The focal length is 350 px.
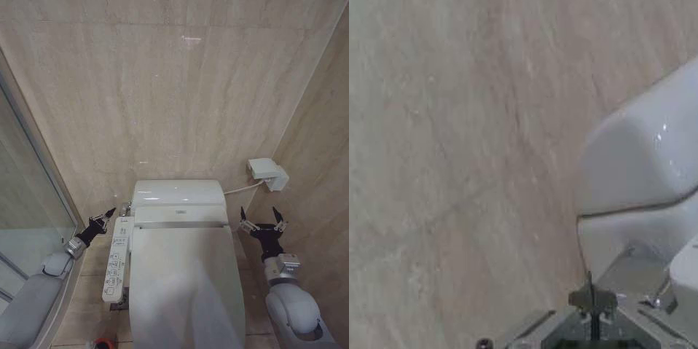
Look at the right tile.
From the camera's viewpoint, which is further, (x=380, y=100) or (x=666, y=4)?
(x=666, y=4)

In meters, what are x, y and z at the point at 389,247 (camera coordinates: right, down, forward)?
(-0.110, 0.046, 0.313)

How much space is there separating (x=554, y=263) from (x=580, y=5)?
246 millimetres

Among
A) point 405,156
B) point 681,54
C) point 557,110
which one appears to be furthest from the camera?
point 681,54

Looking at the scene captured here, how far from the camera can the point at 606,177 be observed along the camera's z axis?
1.224 feet

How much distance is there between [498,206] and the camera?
1.161 ft

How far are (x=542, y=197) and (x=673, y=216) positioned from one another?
191 mm

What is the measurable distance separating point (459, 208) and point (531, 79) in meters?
0.138

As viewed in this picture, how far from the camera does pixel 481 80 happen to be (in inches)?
14.87

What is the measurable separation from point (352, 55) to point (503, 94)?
0.447 ft

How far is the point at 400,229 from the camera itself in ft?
1.047

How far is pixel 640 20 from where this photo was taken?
47.0cm

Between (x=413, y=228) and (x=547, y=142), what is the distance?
0.498ft

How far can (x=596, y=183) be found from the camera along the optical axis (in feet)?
1.216

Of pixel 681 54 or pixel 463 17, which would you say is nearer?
pixel 463 17

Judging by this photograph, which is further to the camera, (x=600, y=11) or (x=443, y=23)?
(x=600, y=11)

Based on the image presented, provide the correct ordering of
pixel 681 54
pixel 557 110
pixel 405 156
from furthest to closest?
pixel 681 54, pixel 557 110, pixel 405 156

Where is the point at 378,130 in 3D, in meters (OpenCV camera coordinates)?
(-0.125, -0.028, 0.331)

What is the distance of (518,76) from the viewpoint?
0.395 meters

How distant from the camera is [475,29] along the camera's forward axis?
38.7cm

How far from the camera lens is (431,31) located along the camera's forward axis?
0.368 m

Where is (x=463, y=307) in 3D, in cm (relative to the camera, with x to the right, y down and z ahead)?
(-5.3, 8.9, 32.1)

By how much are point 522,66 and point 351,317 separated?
9.53 inches
